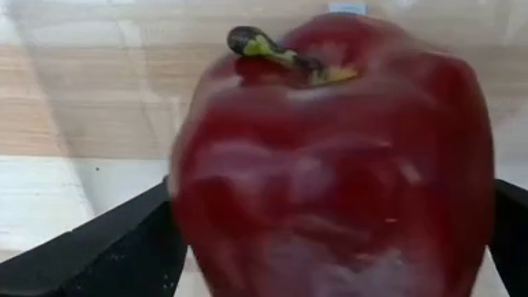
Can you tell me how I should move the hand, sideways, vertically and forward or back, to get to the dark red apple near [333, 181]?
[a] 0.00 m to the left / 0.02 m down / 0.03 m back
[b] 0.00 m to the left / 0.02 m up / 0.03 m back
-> [b] 0.00 m to the left / 0.02 m up / 0.03 m back
